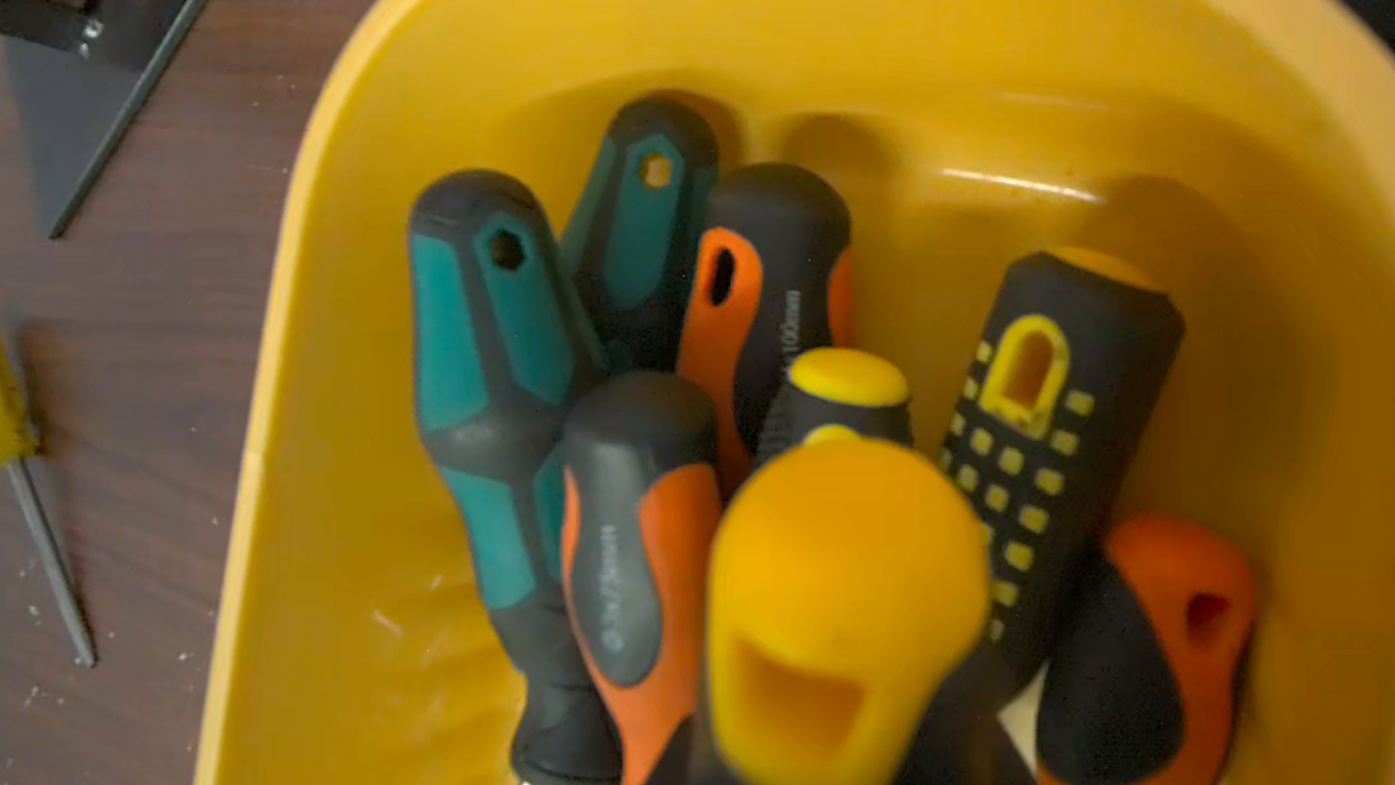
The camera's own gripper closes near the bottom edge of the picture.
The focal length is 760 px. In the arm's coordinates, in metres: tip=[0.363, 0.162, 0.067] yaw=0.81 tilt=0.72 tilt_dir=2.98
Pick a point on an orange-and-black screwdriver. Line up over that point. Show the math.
Orange-and-black screwdriver: pixel (775, 277)
Spot straight below the gripper: (847, 765)
Error right in the image ≈ -0.022 m
Error up in the image ≈ 0.062 m
Image right, in the arm's axes = (cos(yaw), sin(yaw)) = (cos(0.81), sin(0.81)) = (0.689, 0.724)
Image up, in the arm's axes = (-sin(yaw), cos(yaw)) = (-0.724, 0.689)
Move = error right * image right + error up * image up = -0.022 * (0.689, 0.724) + 0.062 * (-0.724, 0.689) = (-0.060, 0.027) m
Target = tip + move = (0.363, 0.162) + (-0.060, 0.027) = (0.303, 0.189) m
Distance to move = sqrt((-0.060)^2 + 0.027^2) = 0.066 m
Already lined up (within 0.02 m)? 0.066 >= 0.02, so no
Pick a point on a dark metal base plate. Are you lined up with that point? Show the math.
Dark metal base plate: pixel (82, 92)
Spot straight below the gripper: (847, 765)
Error right in the image ≈ -0.367 m
Error up in the image ≈ 0.163 m
Image right, in the arm's axes = (cos(yaw), sin(yaw)) = (cos(0.81), sin(0.81)) = (0.689, 0.724)
Image up, in the arm's axes = (-sin(yaw), cos(yaw)) = (-0.724, 0.689)
Move = error right * image right + error up * image up = -0.367 * (0.689, 0.724) + 0.163 * (-0.724, 0.689) = (-0.371, -0.153) m
Target = tip + move = (0.363, 0.162) + (-0.371, -0.153) = (-0.008, 0.009) m
Distance to move = sqrt((-0.371)^2 + (-0.153)^2) = 0.401 m
Lined up (within 0.02 m)? 0.401 >= 0.02, so no
